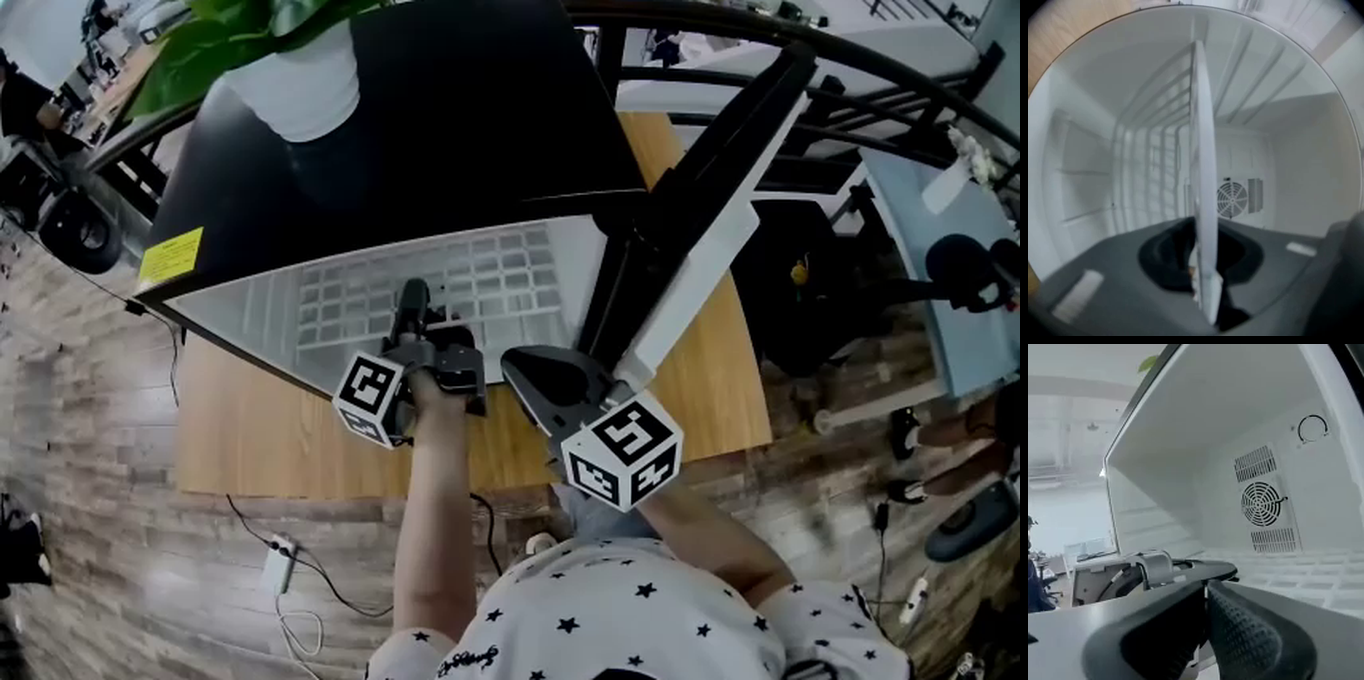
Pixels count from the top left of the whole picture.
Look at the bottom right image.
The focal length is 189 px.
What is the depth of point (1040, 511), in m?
3.447
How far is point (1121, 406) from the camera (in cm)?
277.0
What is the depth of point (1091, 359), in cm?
113.1
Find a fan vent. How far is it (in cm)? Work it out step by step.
Location: (1263, 501)
Opposite edges: (1244, 492), (1278, 515)
Apparent size = sqrt((1278 - 1244)**2 + (515 - 492)**2) = 41 px
True size ~ 7.4 cm
Depth = focal length * true size / apparent size = 189 * 7.4 / 41 = 34.1 cm
